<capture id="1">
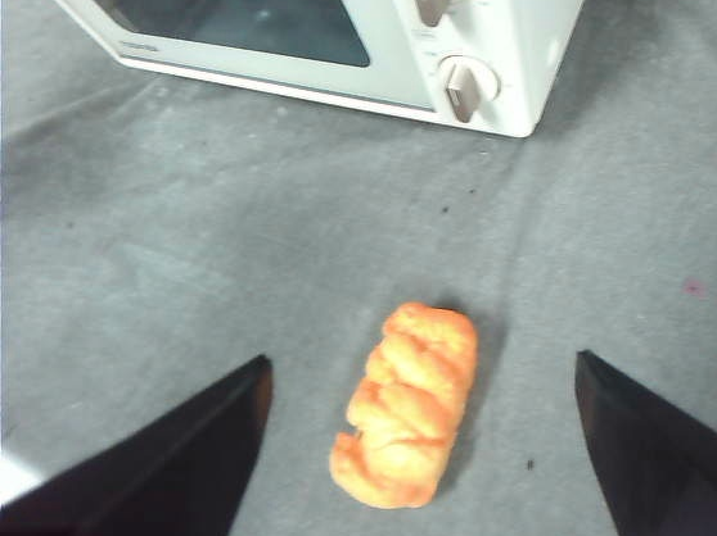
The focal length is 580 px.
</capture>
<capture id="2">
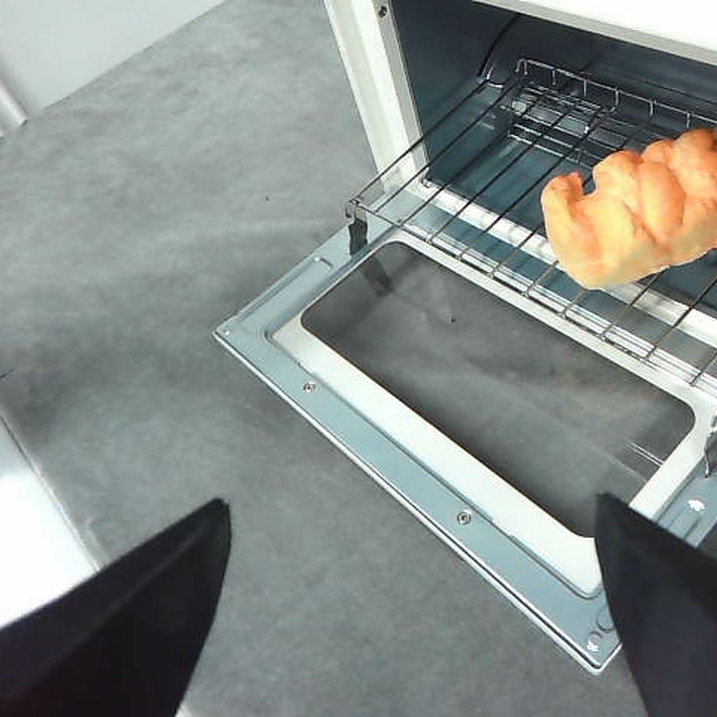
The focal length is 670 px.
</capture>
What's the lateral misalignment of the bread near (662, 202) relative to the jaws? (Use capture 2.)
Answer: 11.3 cm right
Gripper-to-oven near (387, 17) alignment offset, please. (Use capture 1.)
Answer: 1.9 cm left; 6.8 cm up
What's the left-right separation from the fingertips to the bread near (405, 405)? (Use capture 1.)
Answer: 0.9 cm left
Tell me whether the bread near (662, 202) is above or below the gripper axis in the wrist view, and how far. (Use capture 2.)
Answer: 2.7 cm up
